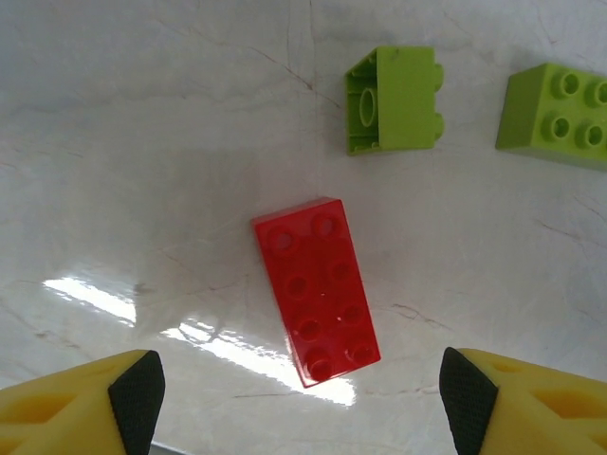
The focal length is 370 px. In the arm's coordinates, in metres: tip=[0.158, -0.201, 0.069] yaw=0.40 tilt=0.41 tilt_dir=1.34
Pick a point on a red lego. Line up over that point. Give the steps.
Red lego: pixel (304, 241)
Spot straight below the gripper: (264, 301)
Gap right in the image ≈ 0.011 m
Gap up in the image ≈ 0.027 m
Image right, in the arm's axes = (cos(yaw), sin(yaw)) = (cos(0.40), sin(0.40)) = (0.921, 0.389)
Image up, in the arm's axes = (-sin(yaw), cos(yaw)) = (-0.389, 0.921)
Move = gap right * image right + gap up * image up = 0.011 * (0.921, 0.389) + 0.027 * (-0.389, 0.921) = (0.000, 0.029) m
New position = tip + move = (0.158, -0.201) + (0.000, 0.029) = (0.158, -0.172) m
Length of the move = sqrt(0.000^2 + 0.029^2) = 0.029 m
Lined up before the move (within 0.02 m)? 0.029 >= 0.02, so no
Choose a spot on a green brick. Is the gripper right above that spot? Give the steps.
Green brick: pixel (393, 85)
Spot straight below the gripper: (264, 301)
Gap right in the image ≈ 0.035 m
Gap up in the image ≈ 0.076 m
Image right, in the arm's axes = (cos(yaw), sin(yaw)) = (cos(0.40), sin(0.40)) = (0.921, 0.389)
Image up, in the arm's axes = (-sin(yaw), cos(yaw)) = (-0.389, 0.921)
Move = gap right * image right + gap up * image up = 0.035 * (0.921, 0.389) + 0.076 * (-0.389, 0.921) = (0.003, 0.084) m
New position = tip + move = (0.158, -0.201) + (0.003, 0.084) = (0.161, -0.117) m
Length of the move = sqrt(0.003^2 + 0.084^2) = 0.084 m
Lined up (within 0.02 m)? 0.084 >= 0.02, so no
